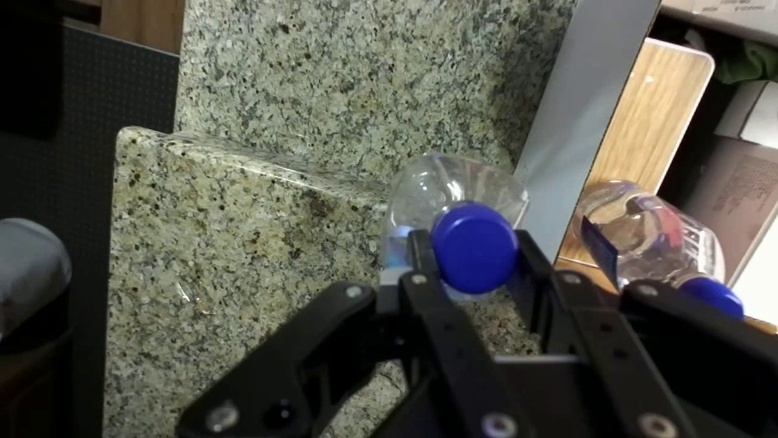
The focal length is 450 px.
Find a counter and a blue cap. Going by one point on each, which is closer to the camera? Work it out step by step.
Counter: at (243, 255), depth ≈ 52.9 cm
Blue cap: at (475, 255), depth ≈ 15.5 cm
Comparison: 15.5 < 52.9
Answer: blue cap
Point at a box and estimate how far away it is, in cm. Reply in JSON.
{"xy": [577, 115], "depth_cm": 38.3}
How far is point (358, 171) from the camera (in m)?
0.604
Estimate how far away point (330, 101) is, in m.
0.578
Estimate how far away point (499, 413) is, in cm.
7.2
